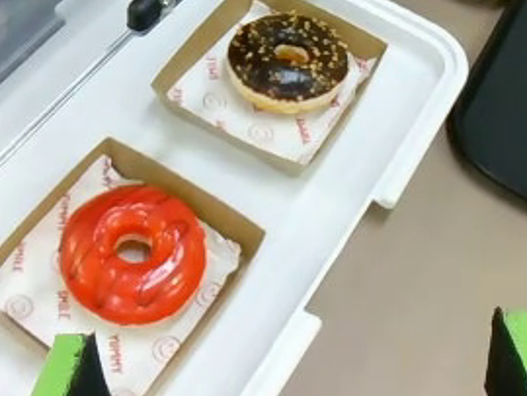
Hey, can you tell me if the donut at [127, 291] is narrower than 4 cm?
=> No.
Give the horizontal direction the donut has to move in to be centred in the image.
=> Right.
